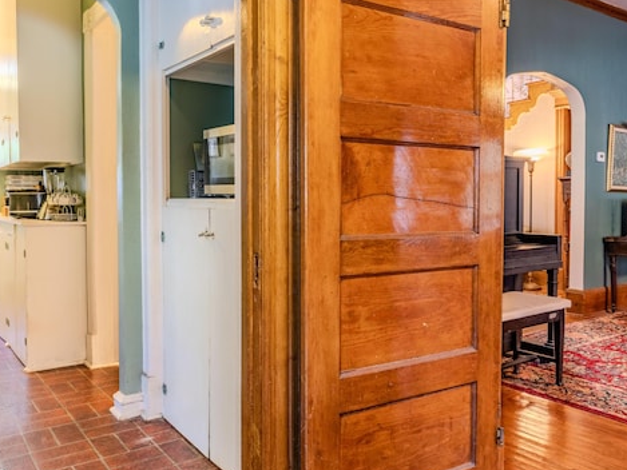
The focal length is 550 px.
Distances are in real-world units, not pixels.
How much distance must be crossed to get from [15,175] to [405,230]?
4550mm

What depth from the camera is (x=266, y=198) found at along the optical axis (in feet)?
5.00

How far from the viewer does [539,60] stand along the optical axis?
4.73 m

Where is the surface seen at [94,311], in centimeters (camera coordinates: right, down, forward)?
(-155, 54, 394)

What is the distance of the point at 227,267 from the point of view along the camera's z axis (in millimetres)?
2307

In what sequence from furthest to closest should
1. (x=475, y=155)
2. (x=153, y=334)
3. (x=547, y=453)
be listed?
(x=153, y=334), (x=547, y=453), (x=475, y=155)

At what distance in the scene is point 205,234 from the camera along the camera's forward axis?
248cm

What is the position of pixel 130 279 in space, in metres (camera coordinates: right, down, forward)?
(-1.02, 0.25, 3.08)

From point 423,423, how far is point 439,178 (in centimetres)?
78

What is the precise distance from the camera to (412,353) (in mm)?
1708

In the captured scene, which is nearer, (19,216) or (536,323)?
(536,323)

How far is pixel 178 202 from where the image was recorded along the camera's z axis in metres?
2.78

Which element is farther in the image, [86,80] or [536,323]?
[86,80]

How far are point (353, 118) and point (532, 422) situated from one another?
211 centimetres

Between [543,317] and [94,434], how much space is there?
8.38ft

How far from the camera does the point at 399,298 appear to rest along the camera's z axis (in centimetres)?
167

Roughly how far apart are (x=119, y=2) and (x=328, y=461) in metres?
2.63

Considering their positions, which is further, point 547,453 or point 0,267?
point 0,267

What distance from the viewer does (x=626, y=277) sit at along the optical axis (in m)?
5.72

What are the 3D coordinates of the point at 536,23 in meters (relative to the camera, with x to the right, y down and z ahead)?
(1.96, -1.86, 4.67)

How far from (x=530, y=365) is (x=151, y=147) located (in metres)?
2.88

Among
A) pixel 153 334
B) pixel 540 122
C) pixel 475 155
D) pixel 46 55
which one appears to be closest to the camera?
pixel 475 155

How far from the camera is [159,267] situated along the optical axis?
296 centimetres
